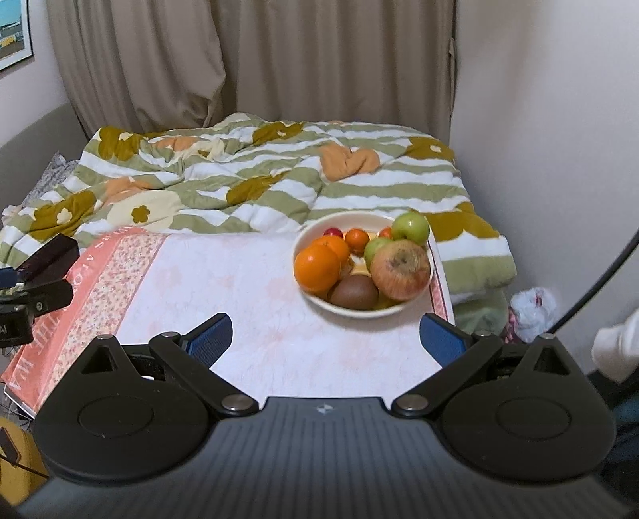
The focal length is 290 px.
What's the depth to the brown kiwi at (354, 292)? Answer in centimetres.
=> Looks like 35.5 centimeters.
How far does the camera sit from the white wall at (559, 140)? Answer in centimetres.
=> Somewhere near 54.9 centimeters.
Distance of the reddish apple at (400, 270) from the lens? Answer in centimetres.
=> Maybe 32.8 centimeters.
